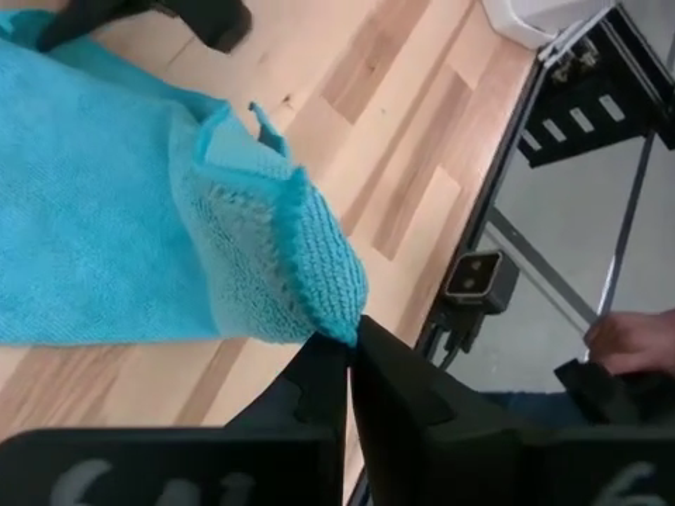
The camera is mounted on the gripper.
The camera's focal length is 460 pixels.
Of the surface at x=0, y=336 and the surface at x=573, y=249, which sits deeper in the scene?
the surface at x=573, y=249
The surface at x=573, y=249 and the surface at x=253, y=385: distance, in cm?
206.5 centimetres
Measure how far the surface at x=495, y=176 and the surface at x=0, y=336 are from each other. In cm, please.
43.1 centimetres
Next, the distance between the surface at x=443, y=28 and the surface at x=363, y=426. In cm, please.
45.9 centimetres
What distance separates the surface at x=363, y=426 from the camera, in cm?
8.9 centimetres
If I'm looking through this camera, how far away is the surface at x=443, y=28, in cm?
45.8 centimetres
distance camera the surface at x=319, y=298
In cm, please.
10.4 centimetres
Is the surface at x=495, y=176 further back in the scene than the surface at x=253, y=385?
yes
